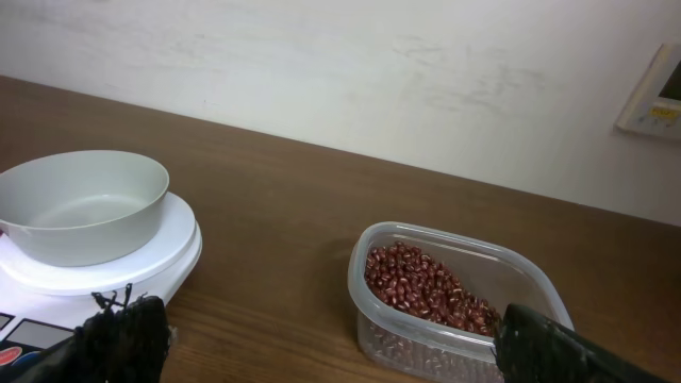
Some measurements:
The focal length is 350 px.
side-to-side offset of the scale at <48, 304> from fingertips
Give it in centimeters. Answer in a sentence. The arm's lateral step to align the jaws with the scale at <48, 304> is 20.7 centimetres to the left.
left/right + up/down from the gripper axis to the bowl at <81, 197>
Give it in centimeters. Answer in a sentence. The gripper should go 23.8 centimetres to the left and 6.6 centimetres down.
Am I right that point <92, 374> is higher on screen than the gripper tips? No.
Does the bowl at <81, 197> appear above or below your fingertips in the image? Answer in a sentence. In the image, the bowl at <81, 197> is above the fingertips.
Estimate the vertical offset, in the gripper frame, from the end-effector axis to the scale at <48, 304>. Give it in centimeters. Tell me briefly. Move 10.4 centimetres down.
